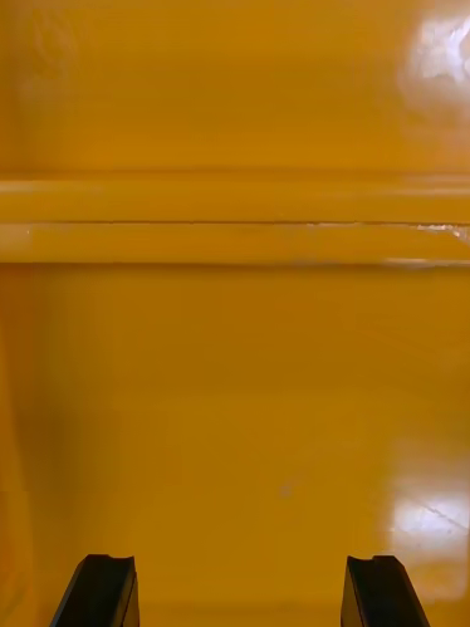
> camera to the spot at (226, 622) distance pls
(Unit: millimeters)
It's 315 millimeters away.
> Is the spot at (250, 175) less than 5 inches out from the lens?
no
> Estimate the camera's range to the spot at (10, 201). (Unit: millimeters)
Maybe 186 millimeters.
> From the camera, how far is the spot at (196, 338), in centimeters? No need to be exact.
The camera is 27 centimeters from the spot at (196, 338).
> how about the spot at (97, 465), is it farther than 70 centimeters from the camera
no
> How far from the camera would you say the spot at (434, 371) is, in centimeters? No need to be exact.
27 centimeters from the camera.
